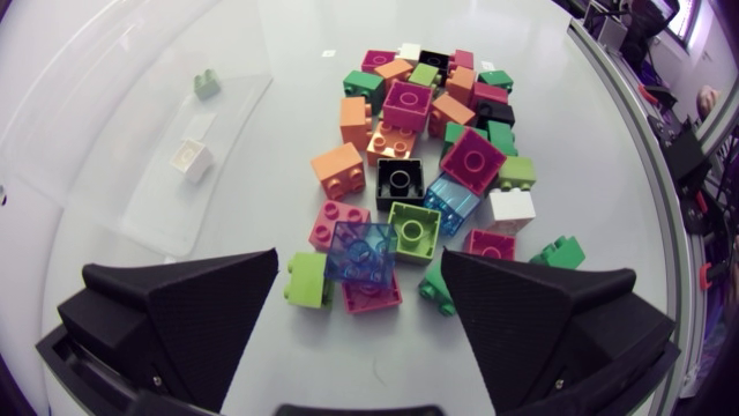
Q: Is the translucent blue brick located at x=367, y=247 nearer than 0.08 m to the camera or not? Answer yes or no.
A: no
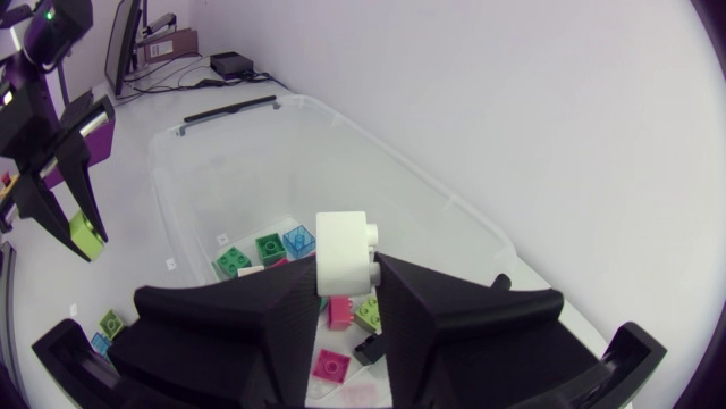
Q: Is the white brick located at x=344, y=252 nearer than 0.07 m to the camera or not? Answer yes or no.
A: no
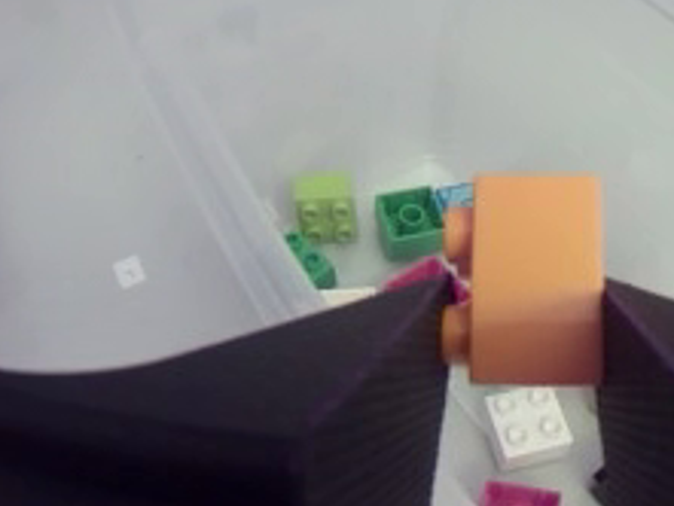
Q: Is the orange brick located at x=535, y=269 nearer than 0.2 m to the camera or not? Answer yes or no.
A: yes
